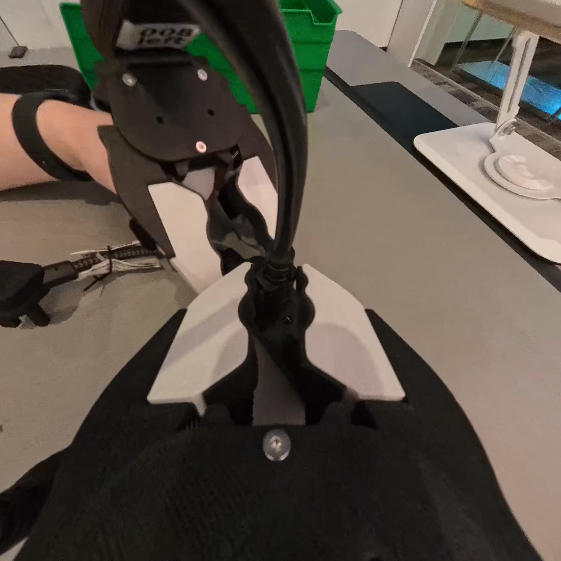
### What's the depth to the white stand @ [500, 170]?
27.6 cm

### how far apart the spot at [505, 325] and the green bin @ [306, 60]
35.4 cm

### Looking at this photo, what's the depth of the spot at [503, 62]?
263.3 cm

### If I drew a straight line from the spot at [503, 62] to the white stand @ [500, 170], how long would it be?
398.3 cm

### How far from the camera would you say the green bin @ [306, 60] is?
28.9 cm

